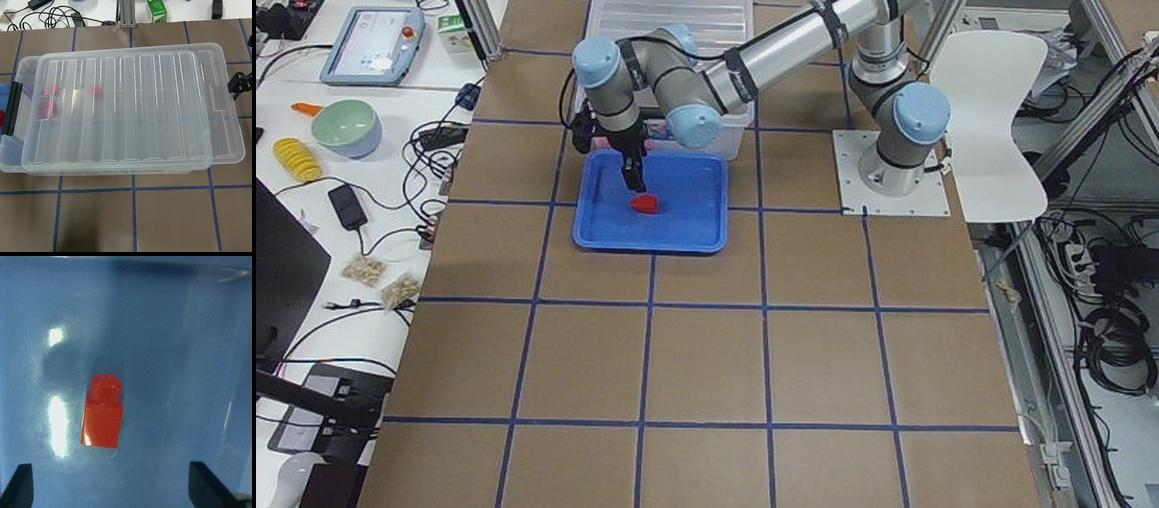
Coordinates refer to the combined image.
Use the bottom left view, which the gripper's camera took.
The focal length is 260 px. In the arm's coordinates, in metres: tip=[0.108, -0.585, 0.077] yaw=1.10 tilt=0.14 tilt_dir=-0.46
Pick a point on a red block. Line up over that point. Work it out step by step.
Red block: at (102, 417)
Spot straight below the gripper: (104, 431)
Gap right in the picture ≈ -0.002 m
Gap up in the picture ≈ 0.013 m
Picture right, in the arm's axes = (cos(yaw), sin(yaw)) = (cos(1.10), sin(1.10)) = (0.454, 0.891)
Picture up, in the arm's axes = (-sin(yaw), cos(yaw)) = (-0.891, 0.454)
Move = gap right * picture right + gap up * picture up = -0.002 * (0.454, 0.891) + 0.013 * (-0.891, 0.454) = (-0.012, 0.004) m
Goal = tip + move = (0.108, -0.585) + (-0.012, 0.004) = (0.096, -0.581) m
Distance to move = sqrt((-0.012)^2 + 0.004^2) = 0.013 m
Lined up to begin with (within 0.02 m)? 0.013 < 0.02, so yes
